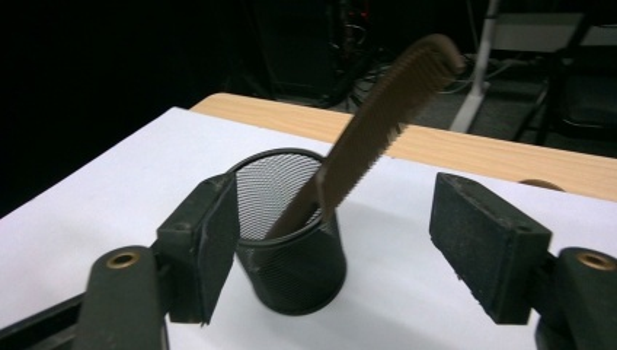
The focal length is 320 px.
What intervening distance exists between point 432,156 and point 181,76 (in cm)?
129.2

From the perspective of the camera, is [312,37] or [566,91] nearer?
[566,91]

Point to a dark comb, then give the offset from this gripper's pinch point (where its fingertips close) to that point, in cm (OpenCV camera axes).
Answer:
(386,110), offset (2.9, -4.0, 4.1)

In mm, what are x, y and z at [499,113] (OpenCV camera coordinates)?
(881, -285, 1436)

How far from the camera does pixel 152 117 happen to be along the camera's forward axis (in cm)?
131.0

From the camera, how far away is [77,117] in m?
1.063

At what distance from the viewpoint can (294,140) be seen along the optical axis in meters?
0.421

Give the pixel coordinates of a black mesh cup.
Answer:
(291, 255)

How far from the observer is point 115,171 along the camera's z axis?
42.7 cm

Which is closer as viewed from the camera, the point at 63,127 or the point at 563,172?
the point at 563,172

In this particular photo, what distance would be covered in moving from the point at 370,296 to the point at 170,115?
0.436m

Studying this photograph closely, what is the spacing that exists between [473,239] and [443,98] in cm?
169.7

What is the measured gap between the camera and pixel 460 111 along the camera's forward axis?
4.687ft

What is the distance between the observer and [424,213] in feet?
0.966

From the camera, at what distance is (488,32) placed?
4.307 feet

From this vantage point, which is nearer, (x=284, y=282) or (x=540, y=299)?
(x=540, y=299)

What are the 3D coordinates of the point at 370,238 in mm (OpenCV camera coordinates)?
(57, 57, 284)

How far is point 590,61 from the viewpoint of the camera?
813 millimetres

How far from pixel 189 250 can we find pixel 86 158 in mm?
1303
